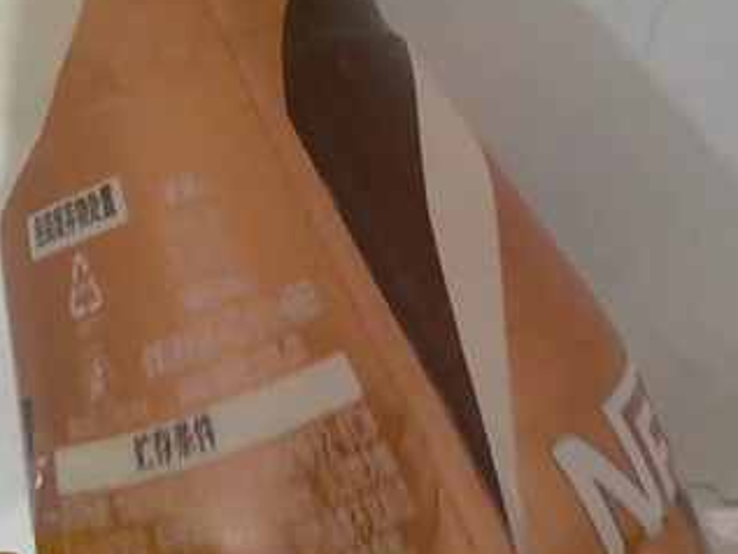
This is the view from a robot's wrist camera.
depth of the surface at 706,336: 11.1 centimeters
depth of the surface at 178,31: 7.3 centimeters
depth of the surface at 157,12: 7.3 centimeters
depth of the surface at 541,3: 10.4 centimeters
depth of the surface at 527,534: 6.9 centimeters
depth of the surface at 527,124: 10.7 centimeters
